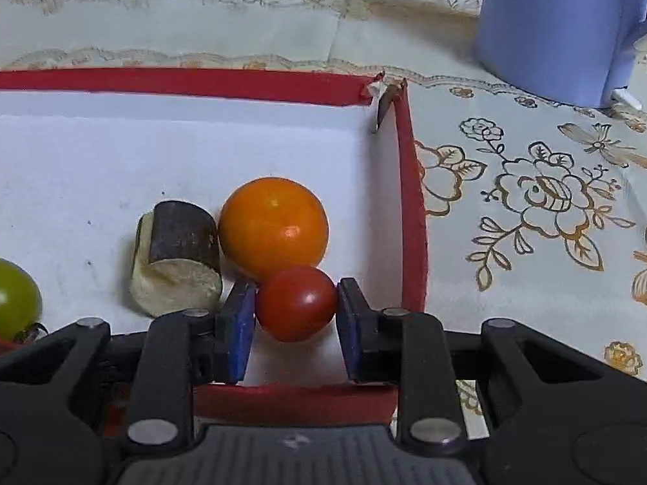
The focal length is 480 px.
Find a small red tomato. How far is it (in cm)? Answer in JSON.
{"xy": [298, 296], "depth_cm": 13.6}
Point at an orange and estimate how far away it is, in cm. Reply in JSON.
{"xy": [273, 227], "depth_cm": 17.5}
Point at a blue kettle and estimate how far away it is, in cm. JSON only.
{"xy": [566, 23], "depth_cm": 30.2}
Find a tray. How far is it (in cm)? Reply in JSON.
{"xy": [48, 165], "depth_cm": 24.9}
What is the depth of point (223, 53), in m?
0.38
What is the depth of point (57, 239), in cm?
20.5
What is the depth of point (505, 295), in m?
0.19
